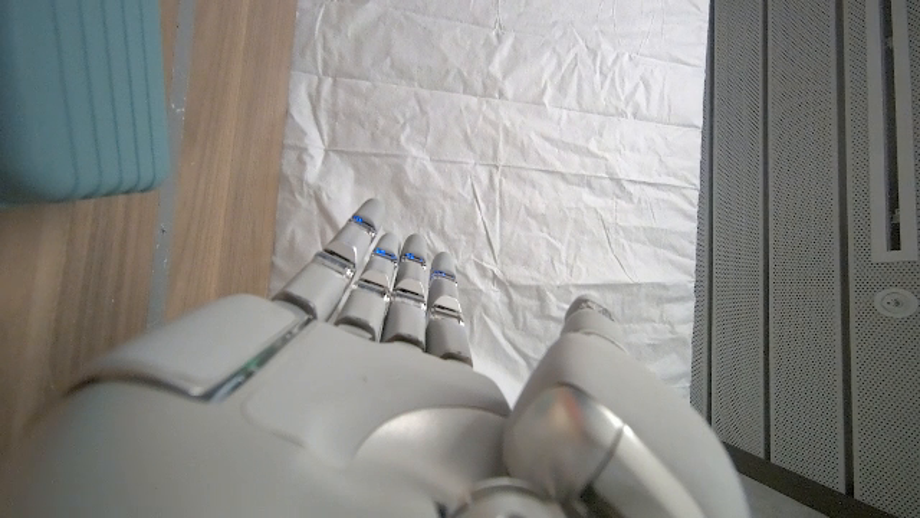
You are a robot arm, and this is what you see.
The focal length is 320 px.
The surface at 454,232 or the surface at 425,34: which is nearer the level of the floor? the surface at 425,34
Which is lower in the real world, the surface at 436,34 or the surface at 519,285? the surface at 436,34
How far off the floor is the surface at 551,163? 0.462 m
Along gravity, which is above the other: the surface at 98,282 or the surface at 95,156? the surface at 95,156
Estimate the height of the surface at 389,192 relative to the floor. 0.165 m
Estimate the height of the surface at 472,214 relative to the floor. 0.311 m
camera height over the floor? 0.146 m
